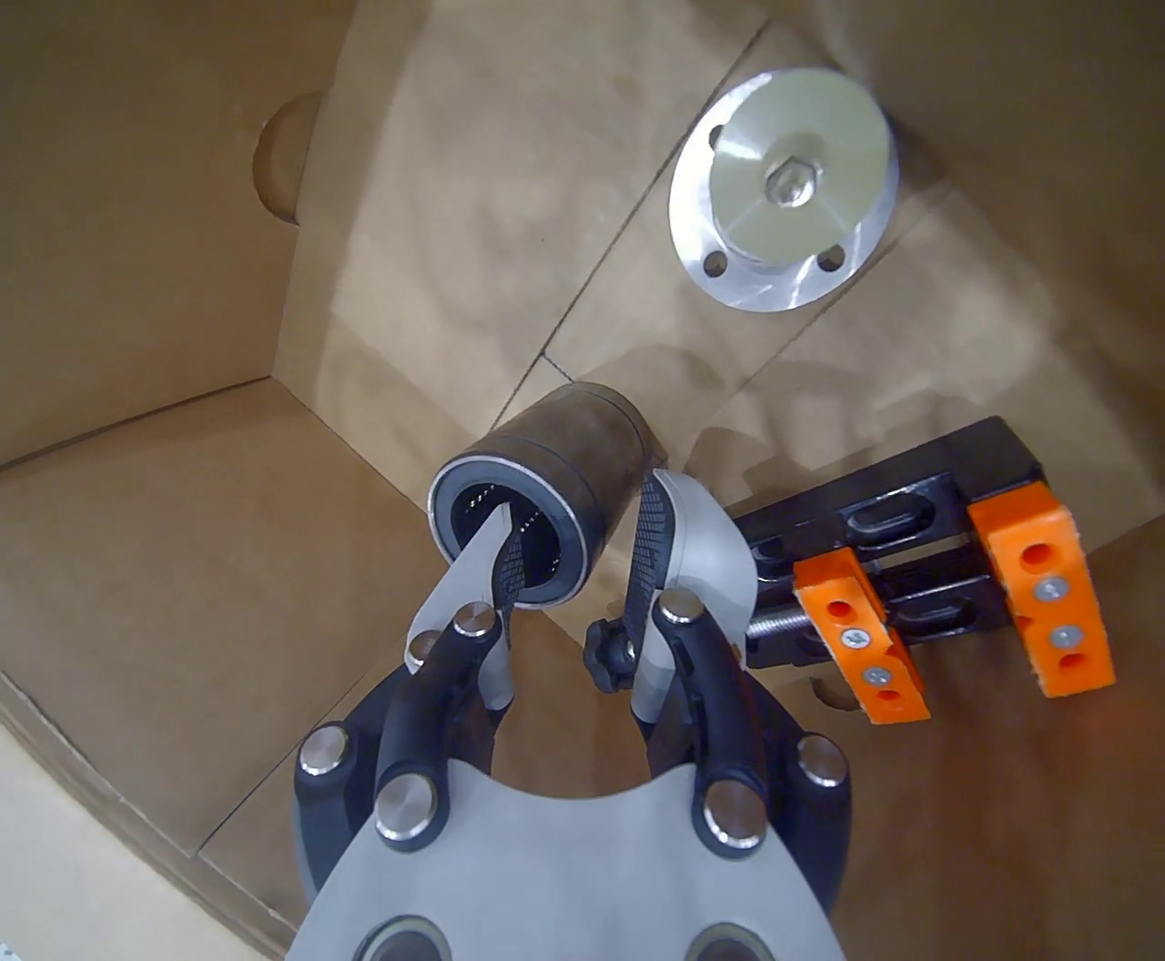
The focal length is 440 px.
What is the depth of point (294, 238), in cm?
17.5
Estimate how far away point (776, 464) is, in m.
0.16
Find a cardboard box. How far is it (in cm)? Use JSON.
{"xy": [136, 275], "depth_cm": 13.3}
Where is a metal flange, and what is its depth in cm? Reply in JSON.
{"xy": [782, 192], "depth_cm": 10.7}
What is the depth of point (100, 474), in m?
0.16
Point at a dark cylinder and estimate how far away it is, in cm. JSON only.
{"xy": [547, 484], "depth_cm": 11.3}
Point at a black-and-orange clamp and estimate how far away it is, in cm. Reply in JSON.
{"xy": [920, 581], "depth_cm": 13.6}
